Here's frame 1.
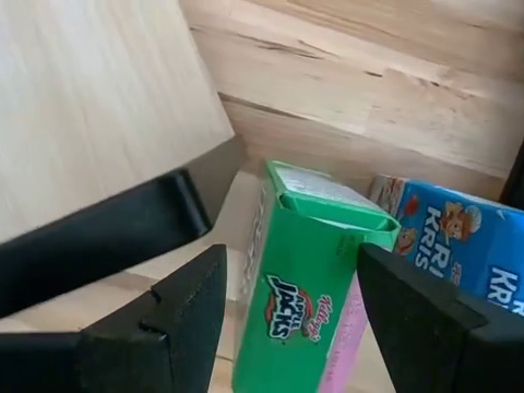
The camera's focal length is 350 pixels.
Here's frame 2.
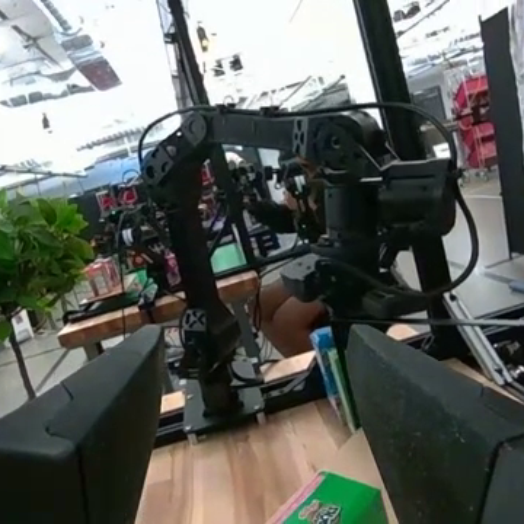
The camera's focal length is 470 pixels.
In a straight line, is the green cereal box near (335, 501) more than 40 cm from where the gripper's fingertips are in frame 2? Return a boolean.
False
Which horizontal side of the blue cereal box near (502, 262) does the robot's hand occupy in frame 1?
Left
